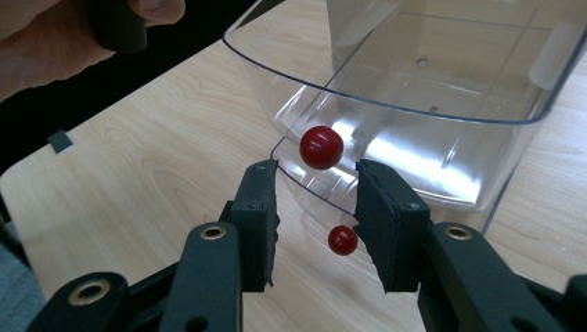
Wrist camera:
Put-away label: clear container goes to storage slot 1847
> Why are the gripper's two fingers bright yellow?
They aren't yellow; they're black.
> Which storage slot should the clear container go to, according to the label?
Slot 1847
> I need to know if the spot at pixel (460,71) is closer than 6 inches to the camera. Return a boolean.
False
> What's the z-distance of the small red ball knob at (320,147) from the camera?
3.8 inches
> Depth reading at the spot at pixel (503,64)?
11.4 inches
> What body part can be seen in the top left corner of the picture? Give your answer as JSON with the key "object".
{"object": "hand"}
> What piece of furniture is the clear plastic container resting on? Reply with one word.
Table
